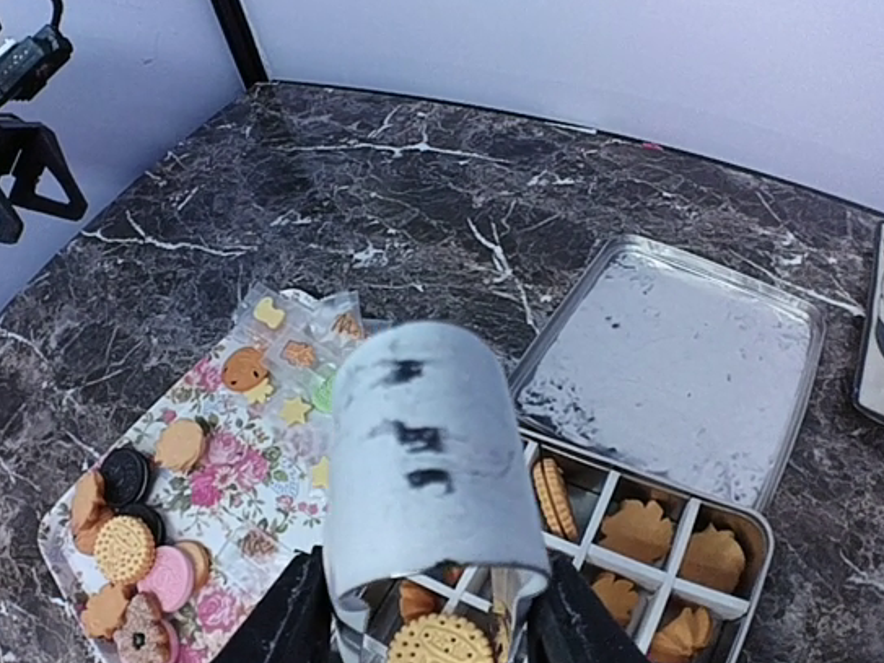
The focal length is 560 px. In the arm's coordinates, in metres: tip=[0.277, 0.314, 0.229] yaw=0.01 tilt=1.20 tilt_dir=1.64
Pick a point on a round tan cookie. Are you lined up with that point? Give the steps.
Round tan cookie: at (126, 546)
Going straight down, the gripper lands at: (429, 577)
Gap right in the picture ≈ -0.228 m
Gap up in the picture ≈ 0.059 m
Picture right, in the arm's axes = (cos(yaw), sin(yaw)) = (cos(0.01), sin(0.01)) = (1.000, 0.010)
Picture up, in the arm's axes = (-sin(yaw), cos(yaw)) = (-0.010, 1.000)
Move = gap right · picture right + gap up · picture up = -0.228 · (1.000, 0.010) + 0.059 · (-0.010, 1.000) = (-0.229, 0.057) m
Goal = tip + move = (0.277, 0.314) + (-0.229, 0.057) = (0.048, 0.371) m
Distance to move = √((-0.229)² + 0.057²) = 0.236 m
Lined up (within 0.02 m)? 0.236 ≥ 0.02, so no
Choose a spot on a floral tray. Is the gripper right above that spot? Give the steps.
Floral tray: at (253, 500)
Going straight down, the gripper lands at: (429, 577)
Gap right in the picture ≈ -0.150 m
Gap up in the picture ≈ 0.105 m
Picture right, in the arm's axes = (cos(yaw), sin(yaw)) = (cos(0.01), sin(0.01)) = (1.000, 0.010)
Picture up, in the arm's axes = (-sin(yaw), cos(yaw)) = (-0.010, 1.000)
Move = gap right · picture right + gap up · picture up = -0.150 · (1.000, 0.010) + 0.105 · (-0.010, 1.000) = (-0.151, 0.103) m
Goal = tip + move = (0.277, 0.314) + (-0.151, 0.103) = (0.126, 0.417) m
Distance to move = √((-0.151)² + 0.103²) = 0.183 m
Lined up (within 0.02 m)? 0.183 ≥ 0.02, so no
